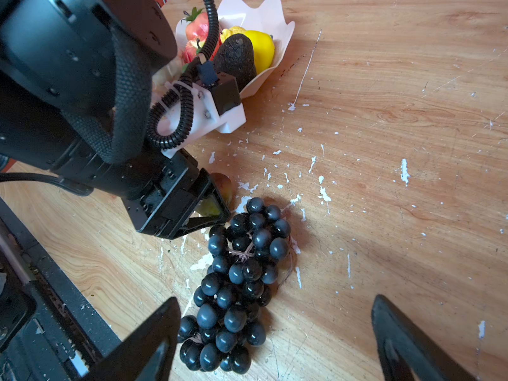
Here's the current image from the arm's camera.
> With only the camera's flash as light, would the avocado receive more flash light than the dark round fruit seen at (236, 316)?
no
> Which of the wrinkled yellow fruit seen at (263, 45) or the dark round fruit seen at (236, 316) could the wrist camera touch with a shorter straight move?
the dark round fruit
